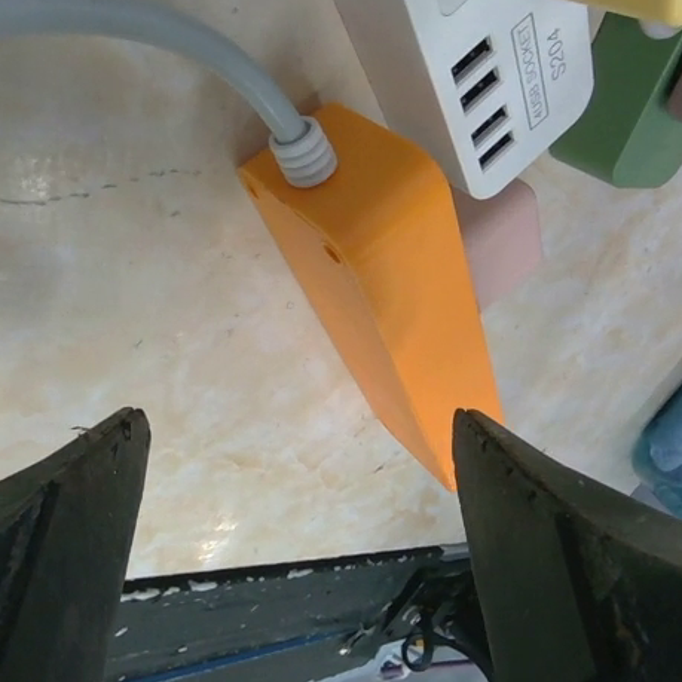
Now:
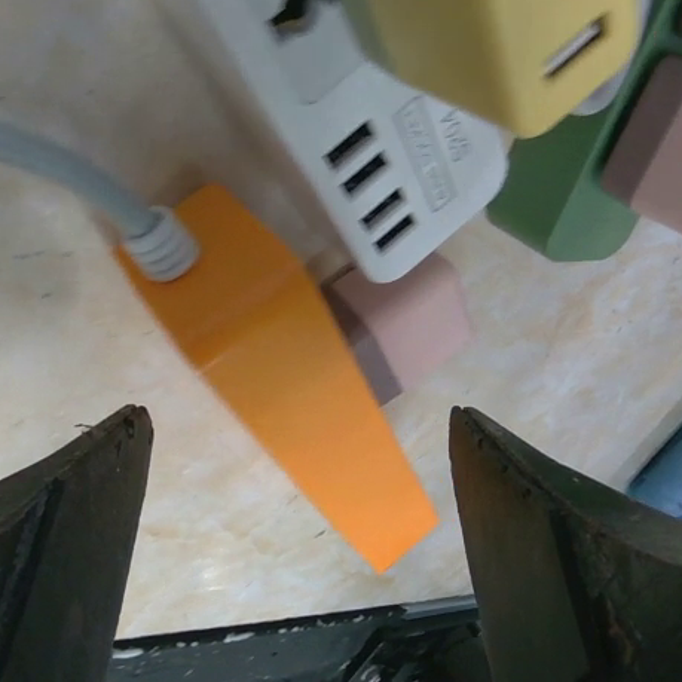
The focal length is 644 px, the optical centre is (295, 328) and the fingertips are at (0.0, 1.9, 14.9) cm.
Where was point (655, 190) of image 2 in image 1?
out of view
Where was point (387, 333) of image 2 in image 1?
[475, 252]
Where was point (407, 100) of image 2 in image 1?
[523, 16]
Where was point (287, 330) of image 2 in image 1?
[413, 240]
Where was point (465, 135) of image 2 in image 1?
[564, 55]
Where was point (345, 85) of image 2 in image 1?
out of view
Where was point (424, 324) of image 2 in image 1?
[504, 245]
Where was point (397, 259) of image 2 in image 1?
[495, 176]
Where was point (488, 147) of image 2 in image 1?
[580, 68]
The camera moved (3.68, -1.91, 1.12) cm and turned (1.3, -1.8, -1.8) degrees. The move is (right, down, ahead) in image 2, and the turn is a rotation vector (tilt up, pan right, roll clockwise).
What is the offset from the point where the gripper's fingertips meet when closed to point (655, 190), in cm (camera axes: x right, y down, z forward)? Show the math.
Same point in image 1: out of view, so can't triangulate
Depth ≈ 17.5 cm
Right of the camera = (x − centre x) × depth / focal length = (655 − 295) × 17.5 / 644 = 9.8 cm
Down from the camera = (y − centre y) × depth / focal length = (190 − 328) × 17.5 / 644 = -3.8 cm
Offset = (right, down, depth) − fingertips = (9.8, -3.8, 17.5) − (0.0, 1.9, 14.9) = (9.8, -5.7, 2.6) cm
Between the fingers? no
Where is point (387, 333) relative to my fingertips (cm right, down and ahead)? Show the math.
Same point in image 1: (475, 252)
Lens distortion: small
With the camera's turn undone = (475, 252) rotated by (-1.3, 1.8, 1.8) degrees = (499, 272)
Parallax in x = 499 − 387 = 112 px
Pixels from centre = 499 − 295 = 204 px
Depth = (focal length × move right − pixels from centre × move ahead) / parallax = (644 × 3.68 − 204 × 1.12) / 112 = (2369.92 − 228.48) / 112 = 2141.44 / 112 = 19.1 cm
Right of the camera = (x − centre x) × depth / focal length = (387 − 295) × 19.1 / 644 = 2.7 cm
Down from the camera = (y − centre y) × depth / focal length = (333 − 328) × 19.1 / 644 = 0.1 cm
Offset = (right, down, depth) − fingertips = (2.7, 0.1, 19.1) − (0.0, 1.9, 14.9) = (2.7, -1.8, 4.2) cm
Between the fingers? no
